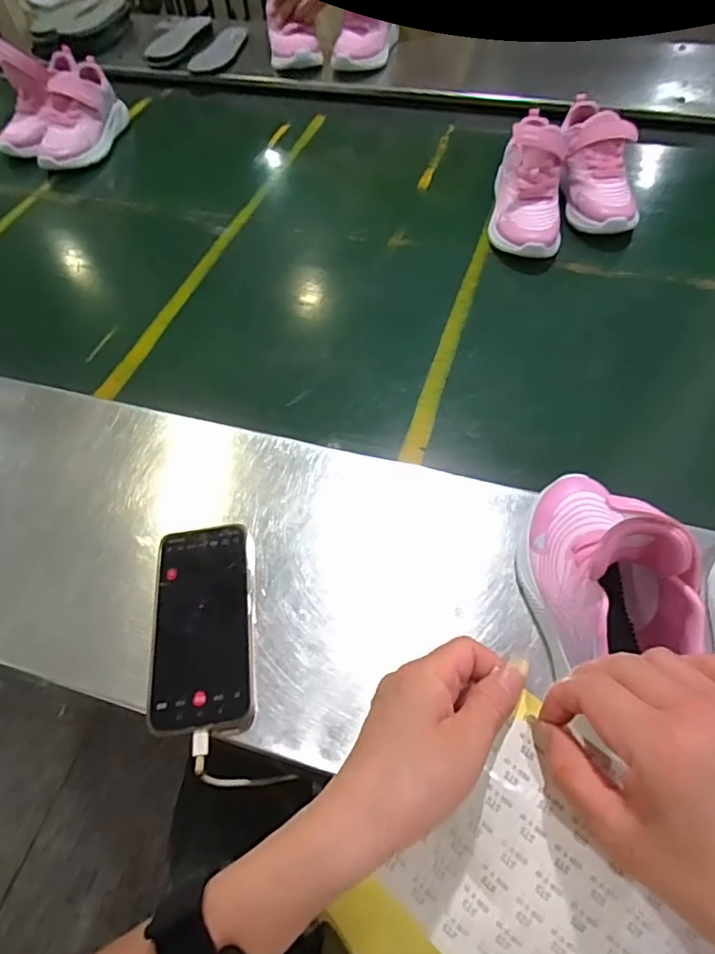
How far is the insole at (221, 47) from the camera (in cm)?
97.1
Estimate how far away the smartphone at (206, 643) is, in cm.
44.9
